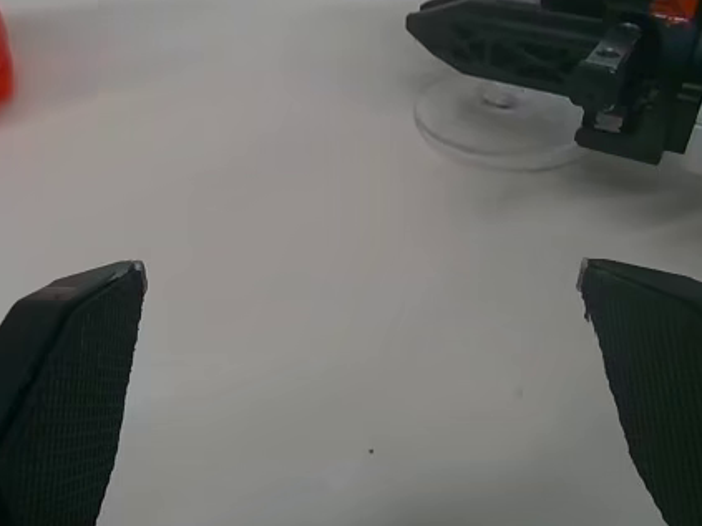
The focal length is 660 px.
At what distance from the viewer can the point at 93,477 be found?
8.0 centimetres

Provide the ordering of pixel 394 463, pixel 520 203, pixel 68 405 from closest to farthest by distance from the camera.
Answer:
pixel 68 405
pixel 394 463
pixel 520 203

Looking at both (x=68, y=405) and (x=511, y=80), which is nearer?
(x=68, y=405)

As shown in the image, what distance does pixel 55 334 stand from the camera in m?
0.07

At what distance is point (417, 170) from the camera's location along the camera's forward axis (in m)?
0.25

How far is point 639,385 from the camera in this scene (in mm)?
90

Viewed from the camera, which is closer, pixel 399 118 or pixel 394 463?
pixel 394 463

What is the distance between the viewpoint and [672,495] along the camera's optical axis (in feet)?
0.28

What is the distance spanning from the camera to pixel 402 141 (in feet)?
0.84

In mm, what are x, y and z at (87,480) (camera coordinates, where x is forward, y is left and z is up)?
(78, 32, -26)

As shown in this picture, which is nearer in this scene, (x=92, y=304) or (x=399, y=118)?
(x=92, y=304)

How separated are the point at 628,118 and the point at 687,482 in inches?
5.88

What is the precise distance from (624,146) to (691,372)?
0.15 m

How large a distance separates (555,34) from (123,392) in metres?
0.17

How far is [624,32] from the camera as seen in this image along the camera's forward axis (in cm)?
18.9

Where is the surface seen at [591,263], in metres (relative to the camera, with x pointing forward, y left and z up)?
(0.104, -0.037, 0.000)

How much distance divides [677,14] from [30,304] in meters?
0.18

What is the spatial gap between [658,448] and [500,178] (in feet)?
0.55

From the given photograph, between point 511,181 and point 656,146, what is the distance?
0.05 meters

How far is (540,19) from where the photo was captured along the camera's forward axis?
209 millimetres

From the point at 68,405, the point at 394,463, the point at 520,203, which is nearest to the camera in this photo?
the point at 68,405

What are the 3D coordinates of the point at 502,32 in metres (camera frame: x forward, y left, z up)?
(0.215, -0.050, 0.076)

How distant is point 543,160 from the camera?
250 mm
